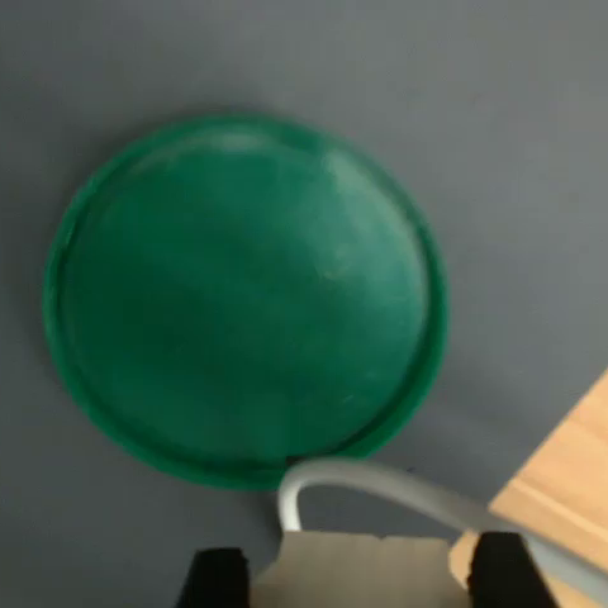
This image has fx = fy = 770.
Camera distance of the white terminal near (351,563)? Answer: It's about 10.2 centimeters away.
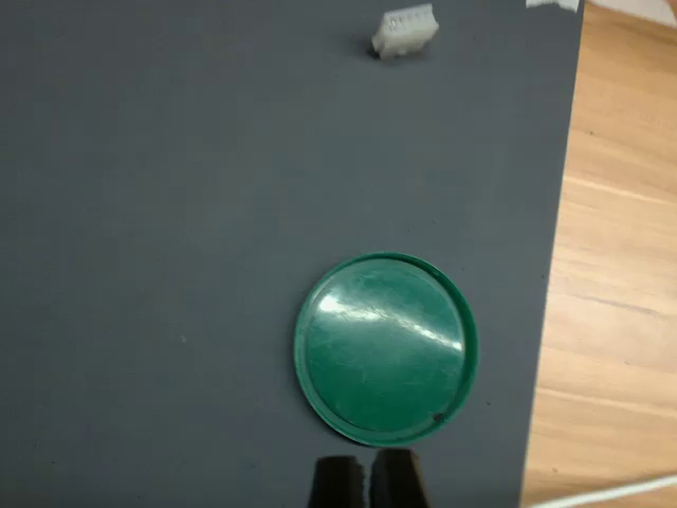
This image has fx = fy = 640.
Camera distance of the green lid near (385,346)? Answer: It's about 29.8 centimeters away.
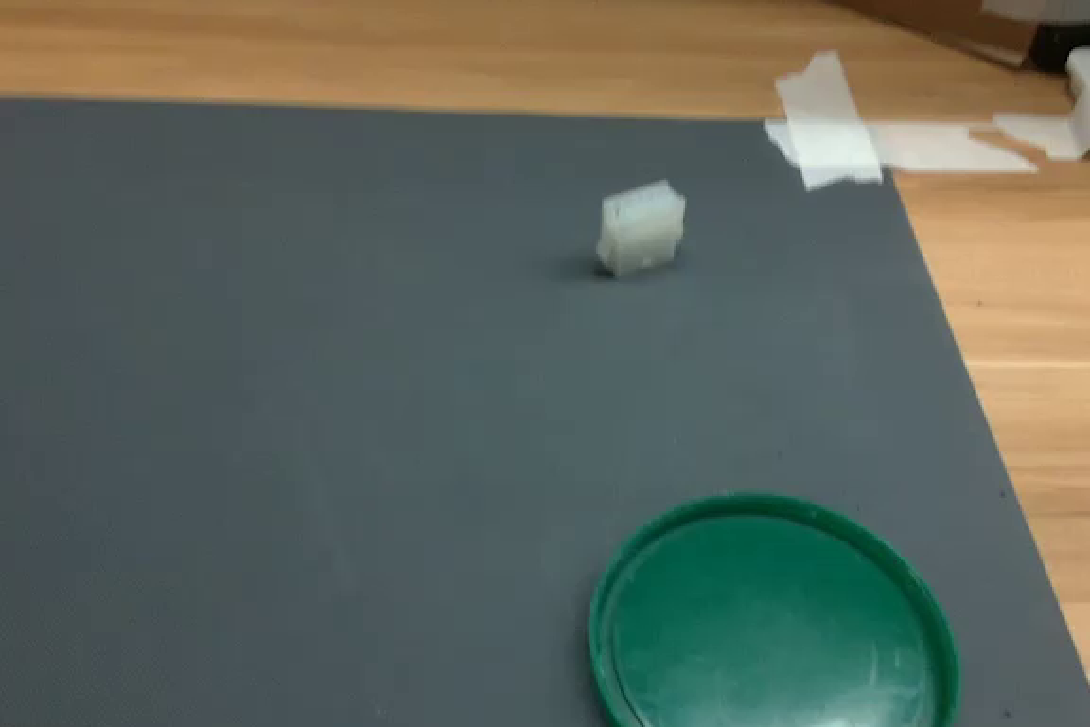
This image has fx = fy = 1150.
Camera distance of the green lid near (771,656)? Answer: It's about 27.5 centimeters away.
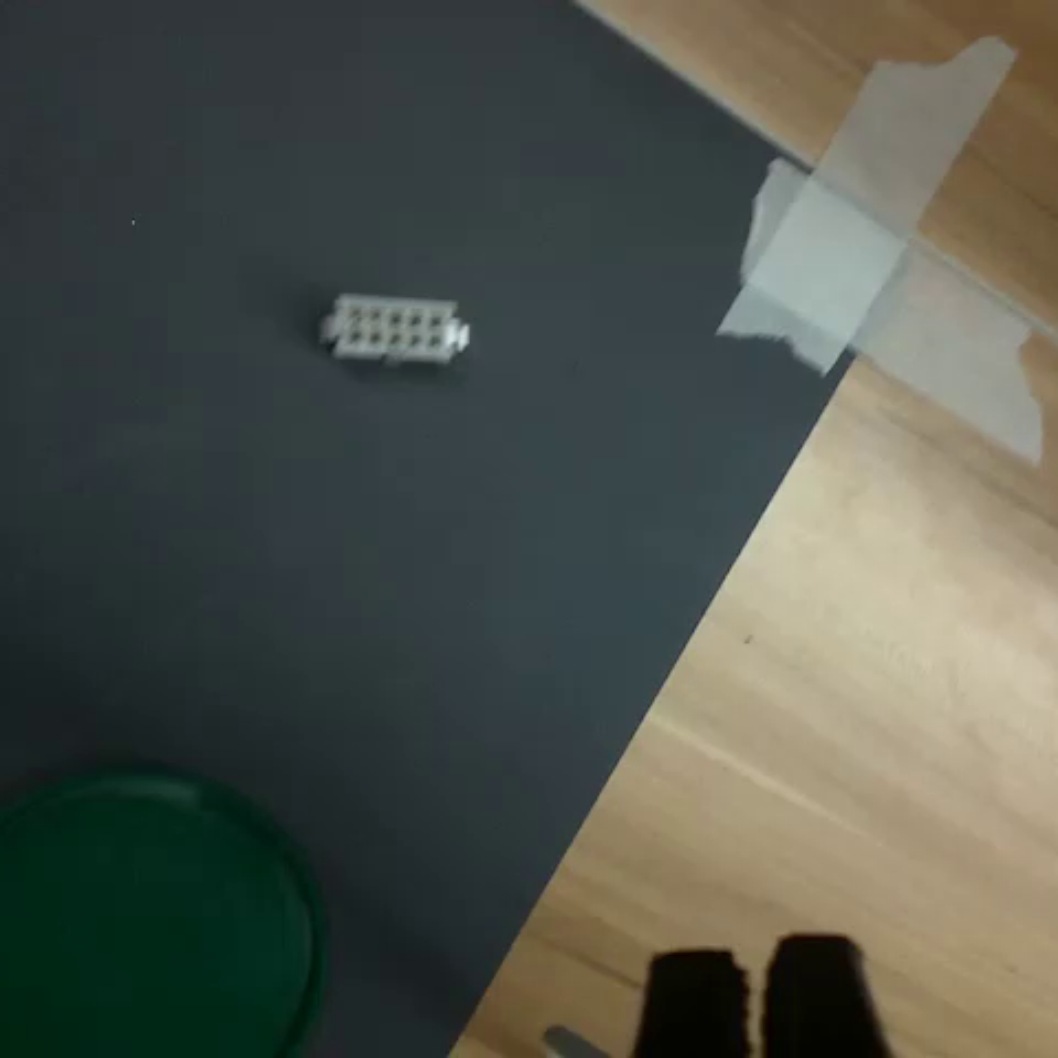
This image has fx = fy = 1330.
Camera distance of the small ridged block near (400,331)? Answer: It's about 28.8 centimeters away.
